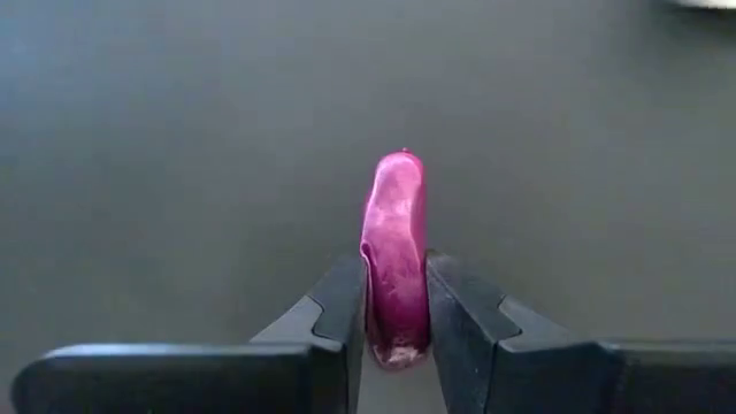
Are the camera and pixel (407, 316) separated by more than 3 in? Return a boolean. True
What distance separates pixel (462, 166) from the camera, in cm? Roughly 16.9 cm
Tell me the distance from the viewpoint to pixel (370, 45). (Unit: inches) Roughly 7.0 in
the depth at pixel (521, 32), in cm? Roughly 17.4 cm
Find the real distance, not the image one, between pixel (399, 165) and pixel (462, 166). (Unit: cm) Roughly 7.1 cm
